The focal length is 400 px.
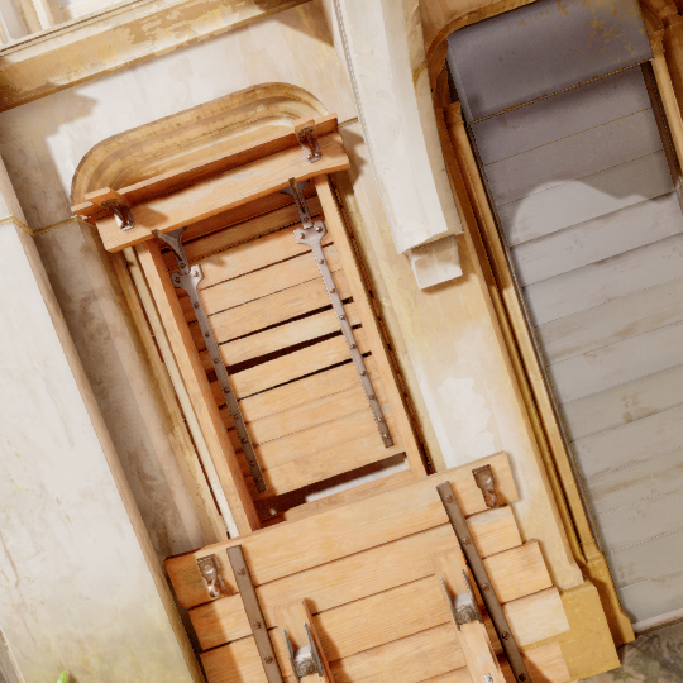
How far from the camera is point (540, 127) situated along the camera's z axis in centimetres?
265

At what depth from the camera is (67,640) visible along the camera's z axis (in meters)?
2.36

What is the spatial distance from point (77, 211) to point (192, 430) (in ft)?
4.83

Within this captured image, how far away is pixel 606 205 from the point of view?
8.68ft

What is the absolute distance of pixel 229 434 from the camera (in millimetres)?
2752

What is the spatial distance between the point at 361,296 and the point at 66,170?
76.1 inches

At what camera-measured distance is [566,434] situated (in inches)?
104

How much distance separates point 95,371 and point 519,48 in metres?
3.31

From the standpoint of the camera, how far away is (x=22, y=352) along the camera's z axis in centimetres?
234

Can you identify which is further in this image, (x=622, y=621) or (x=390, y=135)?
(x=622, y=621)

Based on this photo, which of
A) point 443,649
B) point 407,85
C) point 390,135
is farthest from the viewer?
point 443,649

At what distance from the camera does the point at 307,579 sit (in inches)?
98.7

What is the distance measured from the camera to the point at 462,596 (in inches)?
95.0

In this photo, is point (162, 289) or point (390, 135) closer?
point (390, 135)

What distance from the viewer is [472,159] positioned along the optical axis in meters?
2.62

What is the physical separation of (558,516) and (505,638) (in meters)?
0.83

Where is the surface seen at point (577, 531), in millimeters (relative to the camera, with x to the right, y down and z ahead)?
(1622, 1312, 2661)

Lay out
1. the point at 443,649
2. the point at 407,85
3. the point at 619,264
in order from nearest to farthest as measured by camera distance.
1. the point at 407,85
2. the point at 443,649
3. the point at 619,264

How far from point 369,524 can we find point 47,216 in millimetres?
2737

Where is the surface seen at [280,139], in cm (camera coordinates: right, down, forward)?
(-35, -115, 239)

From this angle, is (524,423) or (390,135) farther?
(524,423)

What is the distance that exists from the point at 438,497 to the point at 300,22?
2988 millimetres

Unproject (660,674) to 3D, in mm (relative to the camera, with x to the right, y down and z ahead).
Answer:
(1973, 2062, 2331)
